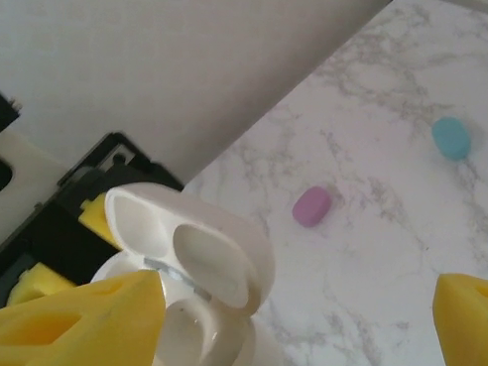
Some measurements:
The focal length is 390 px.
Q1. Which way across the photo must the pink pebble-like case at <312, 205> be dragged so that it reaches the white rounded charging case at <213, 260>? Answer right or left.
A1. left

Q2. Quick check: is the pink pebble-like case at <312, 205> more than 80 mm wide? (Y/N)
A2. N.

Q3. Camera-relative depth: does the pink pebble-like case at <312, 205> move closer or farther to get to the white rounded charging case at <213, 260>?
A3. closer

